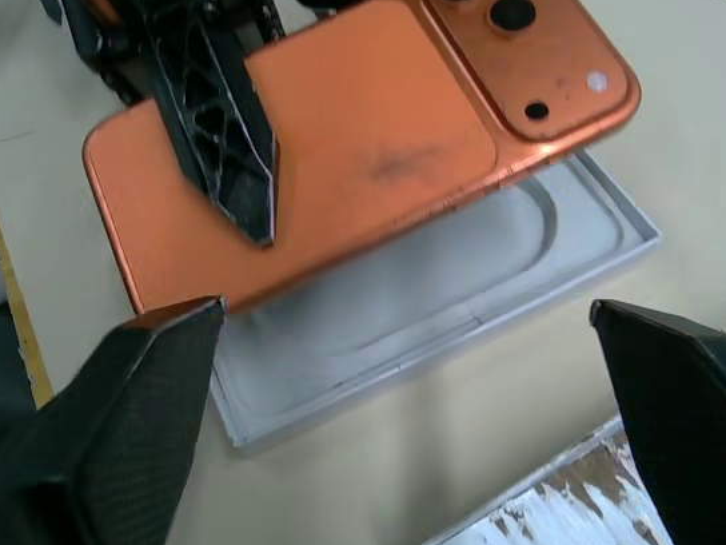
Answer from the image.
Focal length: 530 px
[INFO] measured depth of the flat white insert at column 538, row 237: 21.2 centimetres
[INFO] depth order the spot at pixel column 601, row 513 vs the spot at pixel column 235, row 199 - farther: the spot at pixel column 601, row 513
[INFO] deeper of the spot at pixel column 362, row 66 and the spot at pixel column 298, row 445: the spot at pixel column 298, row 445
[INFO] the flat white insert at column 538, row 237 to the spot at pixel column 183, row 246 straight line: 14.0 centimetres
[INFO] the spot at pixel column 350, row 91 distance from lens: 14.6 centimetres
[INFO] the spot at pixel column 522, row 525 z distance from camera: 15.9 centimetres
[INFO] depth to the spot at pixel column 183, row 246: 13.6 centimetres
